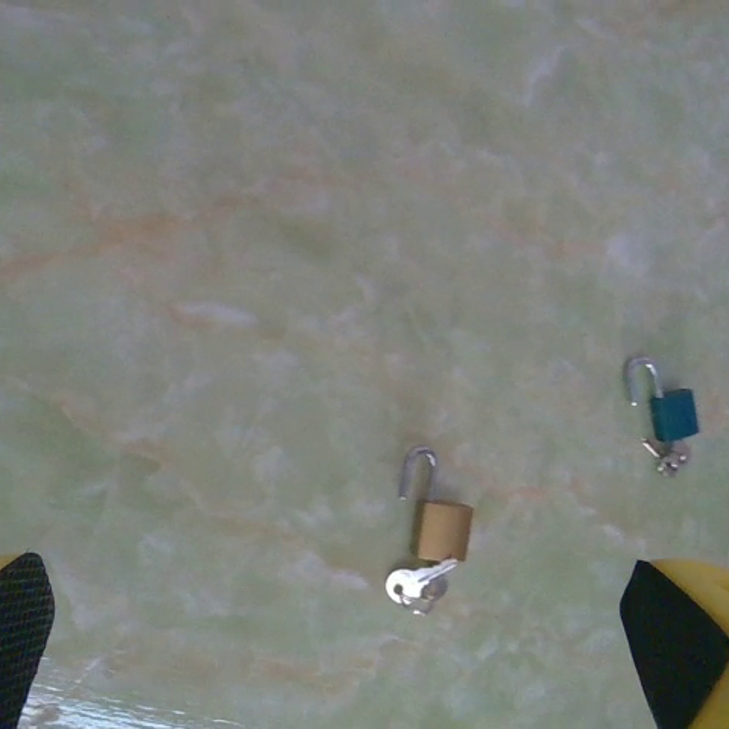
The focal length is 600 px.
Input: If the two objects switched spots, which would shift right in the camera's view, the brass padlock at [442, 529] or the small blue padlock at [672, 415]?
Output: The brass padlock.
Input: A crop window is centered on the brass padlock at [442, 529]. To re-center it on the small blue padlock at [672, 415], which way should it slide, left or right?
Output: Right.
